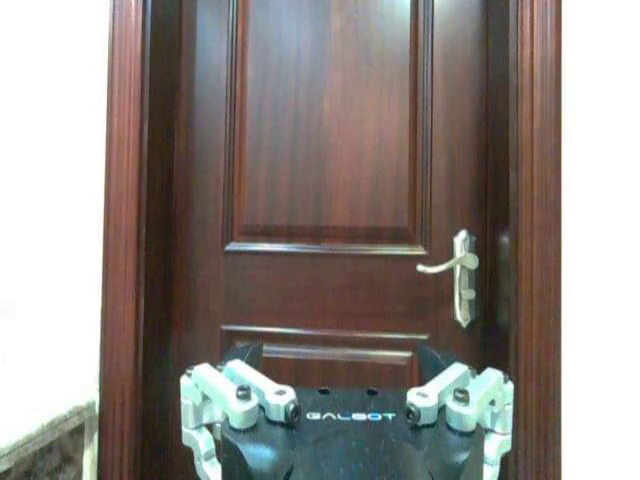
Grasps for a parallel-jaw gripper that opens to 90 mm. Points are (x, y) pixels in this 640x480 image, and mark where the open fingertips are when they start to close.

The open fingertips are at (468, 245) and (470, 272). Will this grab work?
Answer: No

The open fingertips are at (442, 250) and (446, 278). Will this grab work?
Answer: Yes

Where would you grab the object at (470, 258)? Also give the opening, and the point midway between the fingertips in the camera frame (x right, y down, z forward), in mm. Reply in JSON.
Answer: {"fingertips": [[443, 254], [444, 275]], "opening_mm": 34, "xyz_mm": [244, 32, 665]}

